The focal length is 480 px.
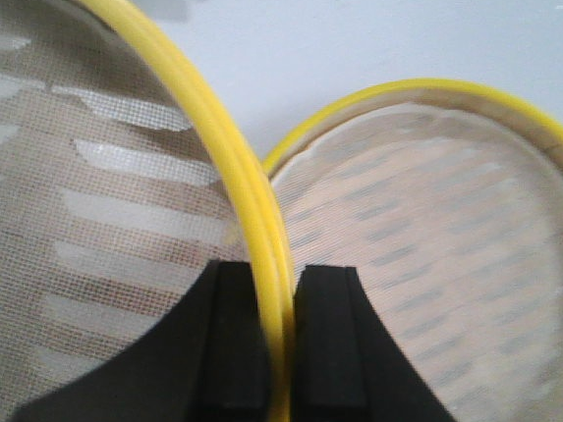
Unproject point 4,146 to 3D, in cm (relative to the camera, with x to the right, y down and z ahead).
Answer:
(-9.2, -2.1, 16.0)

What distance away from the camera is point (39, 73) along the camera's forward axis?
0.513ft

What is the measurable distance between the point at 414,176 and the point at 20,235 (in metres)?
0.208

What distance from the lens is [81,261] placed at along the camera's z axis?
0.155 meters

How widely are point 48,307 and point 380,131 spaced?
0.653 ft

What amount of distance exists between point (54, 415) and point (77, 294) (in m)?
0.097

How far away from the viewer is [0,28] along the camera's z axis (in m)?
0.155

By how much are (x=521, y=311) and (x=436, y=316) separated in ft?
0.162

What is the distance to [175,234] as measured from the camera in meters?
0.151

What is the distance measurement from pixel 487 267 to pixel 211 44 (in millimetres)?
227

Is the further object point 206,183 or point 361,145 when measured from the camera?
point 361,145

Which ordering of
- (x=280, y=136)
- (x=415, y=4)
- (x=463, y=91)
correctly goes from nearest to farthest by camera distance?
(x=463, y=91)
(x=280, y=136)
(x=415, y=4)

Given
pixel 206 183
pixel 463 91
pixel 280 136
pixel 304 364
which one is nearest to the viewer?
pixel 304 364

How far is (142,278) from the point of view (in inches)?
5.97

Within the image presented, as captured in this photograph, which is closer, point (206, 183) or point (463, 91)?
point (206, 183)

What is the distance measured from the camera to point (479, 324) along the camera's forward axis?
269mm

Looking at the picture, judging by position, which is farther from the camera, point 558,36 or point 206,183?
point 558,36

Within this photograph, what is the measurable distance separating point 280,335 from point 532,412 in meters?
0.228

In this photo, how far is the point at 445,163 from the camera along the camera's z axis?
28.8 cm

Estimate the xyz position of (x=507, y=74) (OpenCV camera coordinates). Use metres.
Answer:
(0.160, -0.097, 0.341)

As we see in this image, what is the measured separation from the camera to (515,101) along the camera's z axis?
27.4 centimetres

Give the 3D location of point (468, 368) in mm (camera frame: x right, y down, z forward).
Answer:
(99, 84, 262)

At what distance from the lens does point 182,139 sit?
148mm
